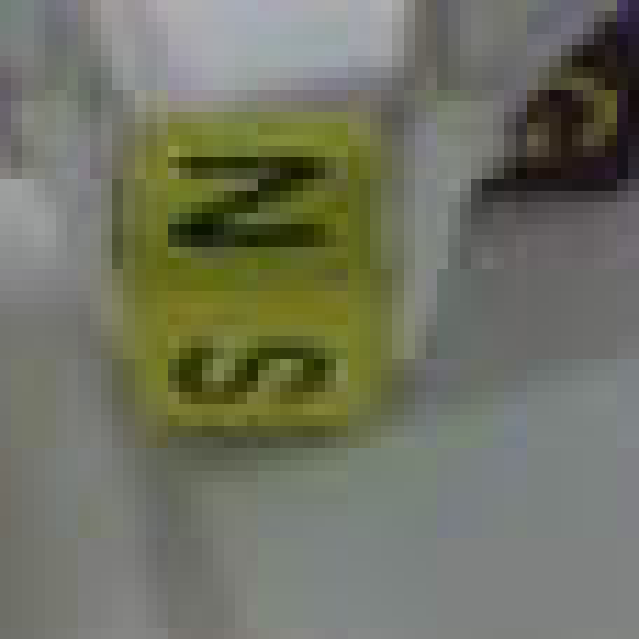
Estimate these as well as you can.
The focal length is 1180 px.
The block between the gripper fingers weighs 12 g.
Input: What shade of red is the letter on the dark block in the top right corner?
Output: It's yellow, not red.
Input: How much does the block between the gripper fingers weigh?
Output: The block between the gripper fingers weighs 12 g.
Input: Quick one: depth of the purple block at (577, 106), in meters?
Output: approx. 0.174 meters
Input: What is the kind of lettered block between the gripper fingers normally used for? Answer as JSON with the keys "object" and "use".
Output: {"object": "letter block", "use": "playing and learning letters or spelling words"}
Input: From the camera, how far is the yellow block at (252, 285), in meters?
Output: approx. 0.163 meters
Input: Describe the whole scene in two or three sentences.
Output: A yellow-green block marked with the dark letters N and S sits between two pale gripper fingers. Part of a dark purplish block with a yellow letter shows in the top right corner. The surface beneath is a plain light grey or white, and the picture is rather blurry.
